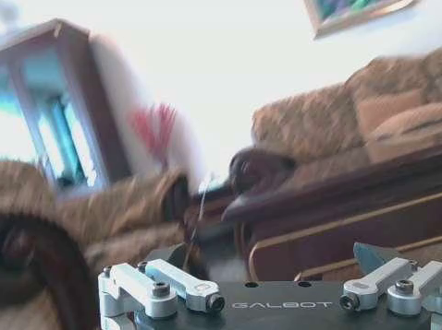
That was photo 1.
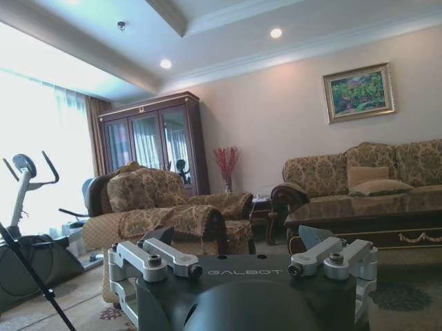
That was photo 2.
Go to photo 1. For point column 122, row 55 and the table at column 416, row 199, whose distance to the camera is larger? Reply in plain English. Out of point column 122, row 55 and the table at column 416, row 199, the one further from the camera is point column 122, row 55.
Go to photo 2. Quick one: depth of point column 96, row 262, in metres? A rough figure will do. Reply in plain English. Measured from the camera, point column 96, row 262 is 3.1 metres away.
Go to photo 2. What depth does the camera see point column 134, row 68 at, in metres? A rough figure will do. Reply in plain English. From the lens, point column 134, row 68 is about 3.7 metres away.
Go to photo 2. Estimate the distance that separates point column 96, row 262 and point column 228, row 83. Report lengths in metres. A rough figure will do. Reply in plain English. In the real scene, point column 96, row 262 and point column 228, row 83 are separated by 2.9 metres, point to point.
